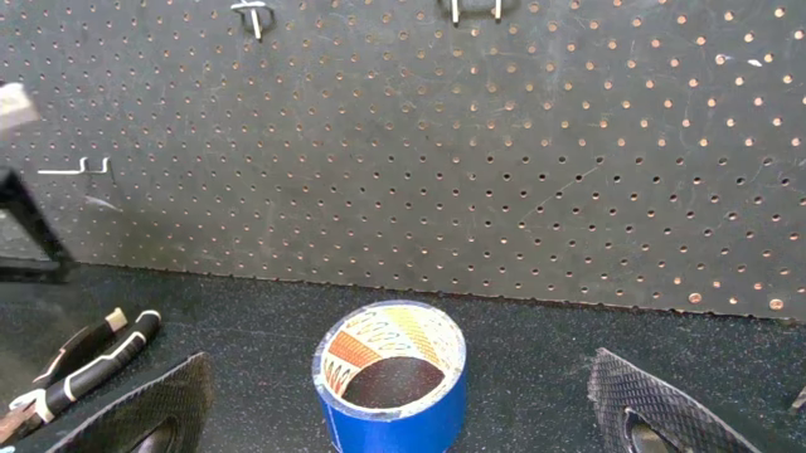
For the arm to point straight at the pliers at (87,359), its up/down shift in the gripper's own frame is 0.17 m down.
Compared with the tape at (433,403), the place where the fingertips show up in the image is higher.
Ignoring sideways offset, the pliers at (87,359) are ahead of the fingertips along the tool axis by 0.16 m.
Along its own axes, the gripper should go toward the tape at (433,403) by 0.01 m right and 0.10 m down.
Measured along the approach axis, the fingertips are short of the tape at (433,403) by 0.07 m.
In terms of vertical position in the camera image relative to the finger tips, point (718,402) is further down.
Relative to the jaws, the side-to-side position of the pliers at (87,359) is 0.25 m left.
